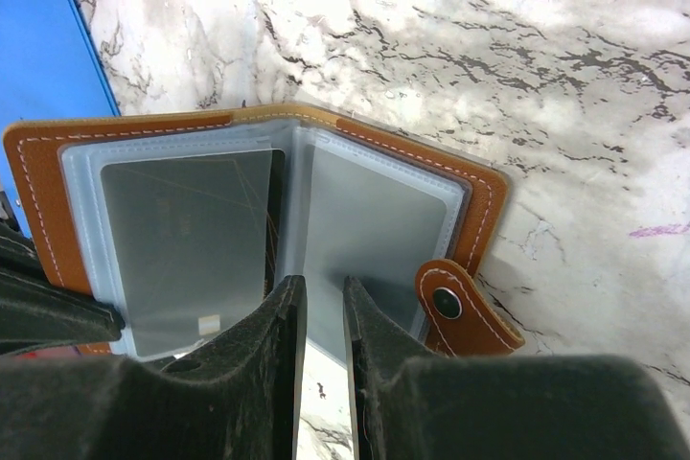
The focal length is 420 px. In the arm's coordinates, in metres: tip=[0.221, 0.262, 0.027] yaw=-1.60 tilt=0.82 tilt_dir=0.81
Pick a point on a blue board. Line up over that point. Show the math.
Blue board: pixel (24, 62)
Going straight down, the gripper lands at: (341, 275)
Offset right in the image ≈ -0.266 m
Offset up in the image ≈ 0.082 m
Image right, in the arm's axes = (cos(yaw), sin(yaw)) = (cos(-1.60), sin(-1.60)) = (-0.029, -1.000)
Image up, in the arm's axes = (-sin(yaw), cos(yaw)) = (1.000, -0.029)
Move = offset right · image right + offset up · image up = -0.266 · (-0.029, -1.000) + 0.082 · (1.000, -0.029) = (0.090, 0.264) m
Goal = tip + move = (0.221, 0.262) + (0.090, 0.264) = (0.311, 0.526) m
Distance to move = √(0.090² + 0.264²) = 0.279 m
Already lined up (within 0.02 m)? 0.279 ≥ 0.02, so no
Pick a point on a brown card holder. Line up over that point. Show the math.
Brown card holder: pixel (472, 334)
Going straight down, the gripper lands at: (341, 275)
Offset right in the image ≈ 0.055 m
Offset up in the image ≈ 0.003 m
Image right, in the arm's axes = (cos(yaw), sin(yaw)) = (cos(-1.60), sin(-1.60)) = (-0.029, -1.000)
Image up, in the arm's axes = (-sin(yaw), cos(yaw)) = (1.000, -0.029)
Move = offset right · image right + offset up · image up = 0.055 · (-0.029, -1.000) + 0.003 · (1.000, -0.029) = (0.001, -0.055) m
Goal = tip + move = (0.221, 0.262) + (0.001, -0.055) = (0.222, 0.207) m
Distance to move = √(0.001² + (-0.055)²) = 0.055 m
Already lined up (within 0.02 m)? 0.055 ≥ 0.02, so no
